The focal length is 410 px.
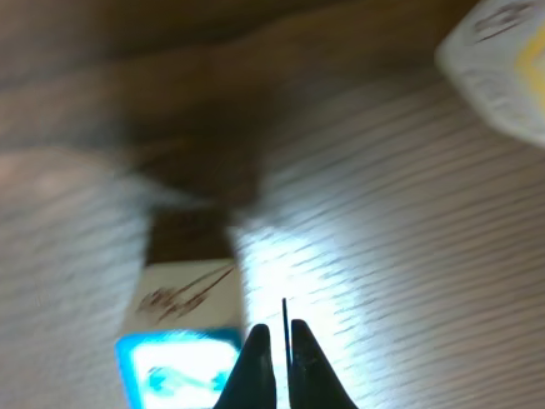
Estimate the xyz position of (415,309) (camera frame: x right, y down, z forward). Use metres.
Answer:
(0.047, 0.035, 0.133)

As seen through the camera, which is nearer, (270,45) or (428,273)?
(270,45)

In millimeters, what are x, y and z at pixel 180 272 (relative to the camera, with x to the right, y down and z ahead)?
(-26, 19, 115)

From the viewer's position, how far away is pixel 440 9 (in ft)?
0.33

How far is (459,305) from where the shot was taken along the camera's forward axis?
134 mm

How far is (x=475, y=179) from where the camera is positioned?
0.387 feet

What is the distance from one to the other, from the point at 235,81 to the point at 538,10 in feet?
0.21

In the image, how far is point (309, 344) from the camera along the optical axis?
7.9cm

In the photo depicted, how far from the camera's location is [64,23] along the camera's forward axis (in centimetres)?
9.4

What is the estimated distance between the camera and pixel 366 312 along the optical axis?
132 mm

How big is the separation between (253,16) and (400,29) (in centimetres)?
3.7

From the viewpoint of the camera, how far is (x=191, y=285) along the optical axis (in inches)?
4.44

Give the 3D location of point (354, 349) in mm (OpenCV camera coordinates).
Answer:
(28, 49, 137)

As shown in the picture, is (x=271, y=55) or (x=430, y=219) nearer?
(x=271, y=55)

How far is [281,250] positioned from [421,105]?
56mm

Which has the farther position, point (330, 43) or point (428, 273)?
point (428, 273)

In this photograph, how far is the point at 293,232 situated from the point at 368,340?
4.9 cm

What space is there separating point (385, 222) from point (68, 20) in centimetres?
9.8

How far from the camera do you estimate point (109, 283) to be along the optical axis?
0.12 metres

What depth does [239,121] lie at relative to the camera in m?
0.11

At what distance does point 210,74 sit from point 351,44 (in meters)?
0.04
